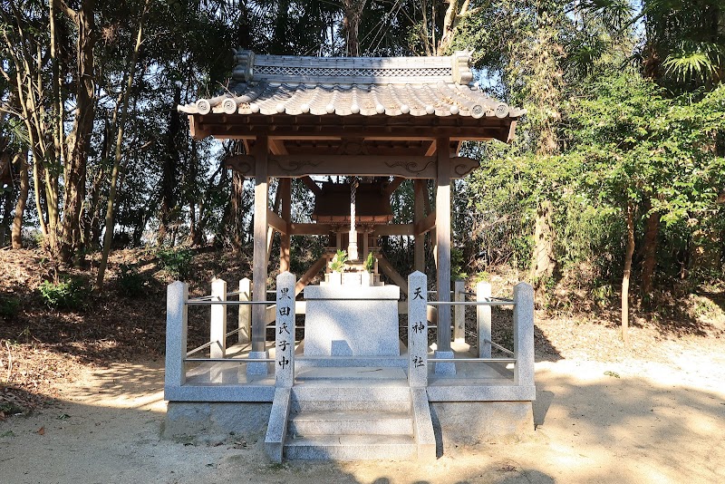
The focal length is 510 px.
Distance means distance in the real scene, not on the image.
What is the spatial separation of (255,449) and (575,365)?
5.93 m

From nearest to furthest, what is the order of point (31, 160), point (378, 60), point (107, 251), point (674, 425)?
point (674, 425), point (378, 60), point (107, 251), point (31, 160)

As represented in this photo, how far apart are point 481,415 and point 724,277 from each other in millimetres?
9017

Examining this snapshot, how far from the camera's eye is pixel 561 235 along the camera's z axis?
10.2 metres

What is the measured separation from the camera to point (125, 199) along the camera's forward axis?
14094mm

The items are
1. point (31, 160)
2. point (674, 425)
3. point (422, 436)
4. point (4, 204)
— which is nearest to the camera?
point (422, 436)

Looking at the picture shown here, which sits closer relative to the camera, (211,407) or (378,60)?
(211,407)

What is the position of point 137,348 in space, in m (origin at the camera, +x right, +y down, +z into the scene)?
(-3.72, 1.76, 8.41)

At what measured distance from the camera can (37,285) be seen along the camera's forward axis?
8477mm

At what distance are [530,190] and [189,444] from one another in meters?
6.89

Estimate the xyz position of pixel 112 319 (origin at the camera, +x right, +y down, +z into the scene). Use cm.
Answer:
(-437, 136, 891)

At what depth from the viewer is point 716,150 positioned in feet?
30.3

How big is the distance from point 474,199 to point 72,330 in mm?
8240

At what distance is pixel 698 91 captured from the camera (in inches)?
334

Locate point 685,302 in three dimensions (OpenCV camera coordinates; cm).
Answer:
(662, 124, 1044)

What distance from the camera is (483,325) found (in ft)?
19.2

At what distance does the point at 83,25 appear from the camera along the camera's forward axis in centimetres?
878

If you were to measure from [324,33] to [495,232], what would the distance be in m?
6.25

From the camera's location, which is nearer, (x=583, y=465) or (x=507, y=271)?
(x=583, y=465)

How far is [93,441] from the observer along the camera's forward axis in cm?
437

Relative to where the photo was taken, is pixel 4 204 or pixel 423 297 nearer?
pixel 423 297

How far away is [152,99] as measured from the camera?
13250 millimetres

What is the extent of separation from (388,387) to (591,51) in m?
8.45
